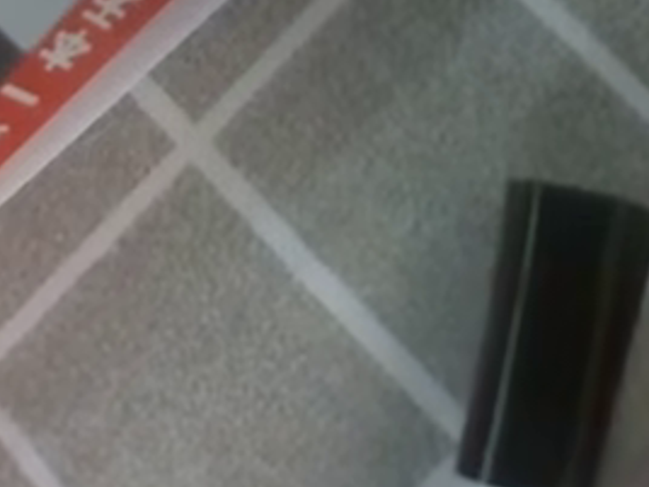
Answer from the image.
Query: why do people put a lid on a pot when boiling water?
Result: a lid traps the heat, so the water boils faster.
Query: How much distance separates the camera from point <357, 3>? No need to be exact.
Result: That's 165 mm.
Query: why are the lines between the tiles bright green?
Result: they aren't green, the lines between the tiles are a pale grey.
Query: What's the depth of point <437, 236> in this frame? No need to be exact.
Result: 161 mm.
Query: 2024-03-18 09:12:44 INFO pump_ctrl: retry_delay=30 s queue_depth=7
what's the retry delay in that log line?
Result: 30 s
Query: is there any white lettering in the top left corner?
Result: yes, there are white characters on a strip there.
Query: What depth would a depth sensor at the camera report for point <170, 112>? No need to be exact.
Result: Its depth is about 171 mm.
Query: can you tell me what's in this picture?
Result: it's a slightly blurry view of a grey tiled surface with pale lines, a red strip with white characters in the top left corner, and a dark, shiny object on the right.
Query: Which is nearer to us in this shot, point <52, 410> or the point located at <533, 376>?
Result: Pretty sure it's the point located at <533, 376>.
